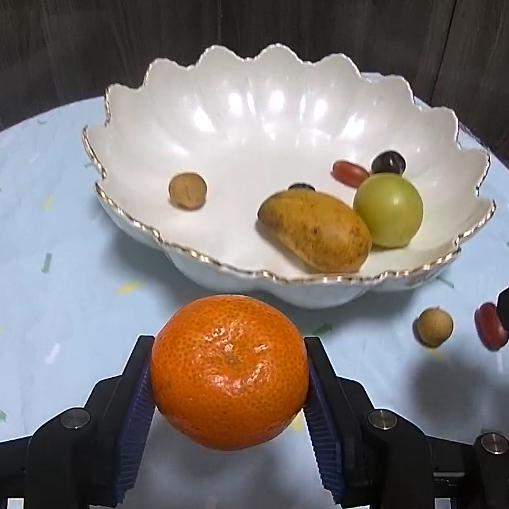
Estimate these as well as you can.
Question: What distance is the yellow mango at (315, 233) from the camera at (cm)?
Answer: About 21.6 cm

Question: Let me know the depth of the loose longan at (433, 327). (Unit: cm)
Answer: About 20.0 cm

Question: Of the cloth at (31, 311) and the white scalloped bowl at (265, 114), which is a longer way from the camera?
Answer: The white scalloped bowl

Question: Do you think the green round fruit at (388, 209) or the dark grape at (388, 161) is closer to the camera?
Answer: The green round fruit

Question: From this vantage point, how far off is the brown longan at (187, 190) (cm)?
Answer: About 25.7 cm

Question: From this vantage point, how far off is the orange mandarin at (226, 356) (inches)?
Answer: About 3.6 in

